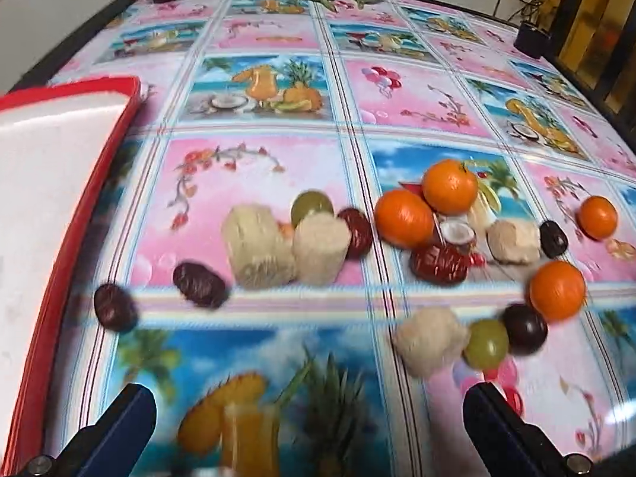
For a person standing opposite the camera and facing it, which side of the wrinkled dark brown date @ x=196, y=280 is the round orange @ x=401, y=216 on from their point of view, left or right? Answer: left
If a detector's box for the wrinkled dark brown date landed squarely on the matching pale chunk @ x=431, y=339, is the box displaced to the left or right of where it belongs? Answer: right
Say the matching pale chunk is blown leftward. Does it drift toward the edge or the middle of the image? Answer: the middle
